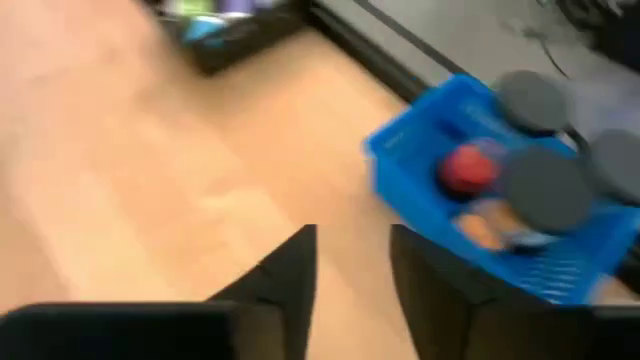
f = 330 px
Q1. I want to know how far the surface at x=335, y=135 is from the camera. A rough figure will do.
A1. 29 cm

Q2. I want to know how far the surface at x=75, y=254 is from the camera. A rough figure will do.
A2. 22 cm

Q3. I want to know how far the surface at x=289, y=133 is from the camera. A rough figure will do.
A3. 28 cm

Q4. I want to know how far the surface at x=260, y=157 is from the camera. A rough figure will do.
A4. 27 cm

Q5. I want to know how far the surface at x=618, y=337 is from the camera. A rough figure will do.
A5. 4 cm

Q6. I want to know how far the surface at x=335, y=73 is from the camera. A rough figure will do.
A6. 32 cm

